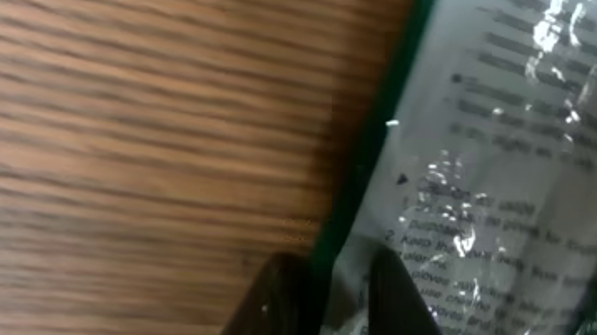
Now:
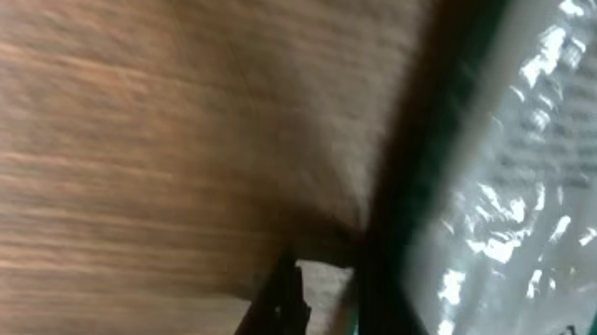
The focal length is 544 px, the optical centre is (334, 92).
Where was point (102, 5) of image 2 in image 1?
out of view
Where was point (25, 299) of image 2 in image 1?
out of view
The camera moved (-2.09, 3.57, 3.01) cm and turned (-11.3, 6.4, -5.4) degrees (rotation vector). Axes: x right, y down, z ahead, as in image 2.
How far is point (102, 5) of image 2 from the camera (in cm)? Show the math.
Match in image 1: out of view, so can't triangulate
Estimated depth ≈ 6.8 cm
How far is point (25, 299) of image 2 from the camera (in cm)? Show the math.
Match in image 1: out of view, so can't triangulate
Estimated depth ≈ 8.3 cm
